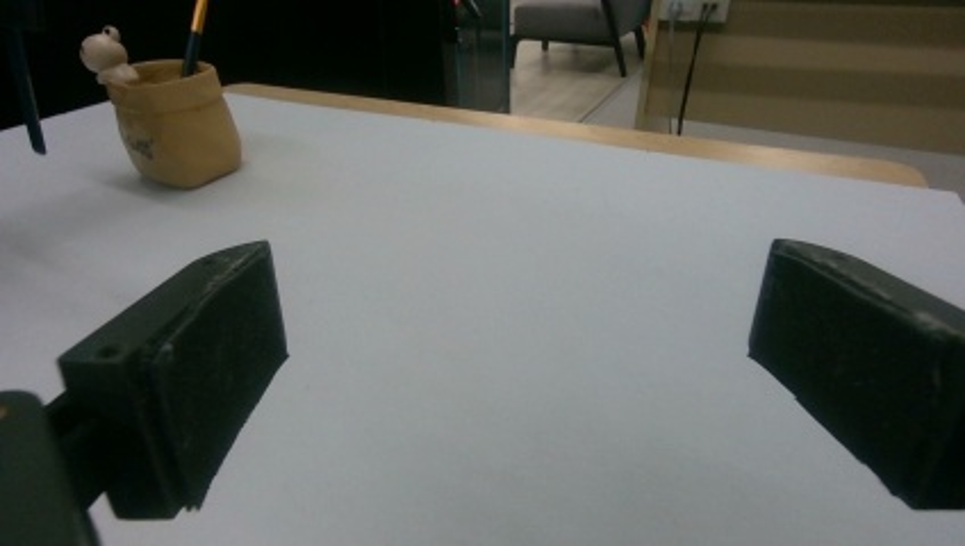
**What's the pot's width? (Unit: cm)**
About 7.8 cm.

